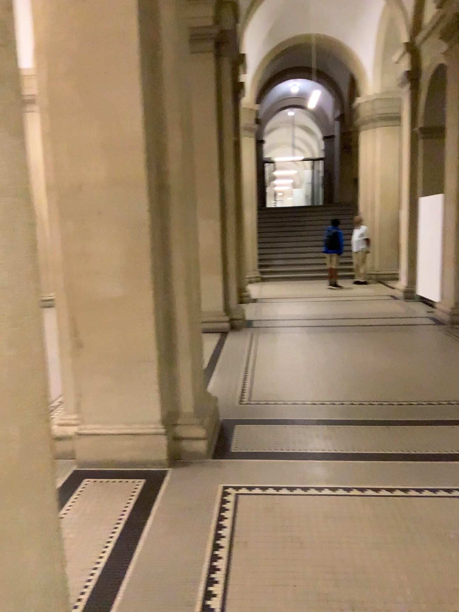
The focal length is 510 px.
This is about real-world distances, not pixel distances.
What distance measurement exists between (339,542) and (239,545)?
478 mm

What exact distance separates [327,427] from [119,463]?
153 centimetres

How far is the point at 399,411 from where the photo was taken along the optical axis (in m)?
4.06

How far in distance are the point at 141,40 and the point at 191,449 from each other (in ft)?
8.33

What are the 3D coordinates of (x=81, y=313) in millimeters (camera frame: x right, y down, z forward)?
(-950, 57, 3234)

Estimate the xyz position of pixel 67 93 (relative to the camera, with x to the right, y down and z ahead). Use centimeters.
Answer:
(-99, -128, 307)

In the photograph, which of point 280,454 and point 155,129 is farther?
point 280,454

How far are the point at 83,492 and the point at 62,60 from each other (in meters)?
2.58

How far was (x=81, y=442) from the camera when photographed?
331cm

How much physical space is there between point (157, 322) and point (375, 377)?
2510 mm

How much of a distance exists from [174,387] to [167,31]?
7.34 ft

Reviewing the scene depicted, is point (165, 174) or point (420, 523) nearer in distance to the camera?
point (420, 523)

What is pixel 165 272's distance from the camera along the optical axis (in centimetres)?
327

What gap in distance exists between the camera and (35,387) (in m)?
1.10

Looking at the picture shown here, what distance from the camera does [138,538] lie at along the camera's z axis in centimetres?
251

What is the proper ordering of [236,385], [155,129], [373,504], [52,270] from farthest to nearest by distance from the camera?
[236,385] > [52,270] > [155,129] > [373,504]

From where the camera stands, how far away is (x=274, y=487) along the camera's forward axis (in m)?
2.96

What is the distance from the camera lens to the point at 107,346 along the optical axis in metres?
3.22

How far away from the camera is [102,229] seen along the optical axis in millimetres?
3109

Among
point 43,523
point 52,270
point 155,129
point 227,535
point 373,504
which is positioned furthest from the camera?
point 52,270

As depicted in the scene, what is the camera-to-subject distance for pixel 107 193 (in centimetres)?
307

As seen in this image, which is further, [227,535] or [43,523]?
[227,535]

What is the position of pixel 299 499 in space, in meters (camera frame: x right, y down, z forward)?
(0.38, 1.08, 2.81)
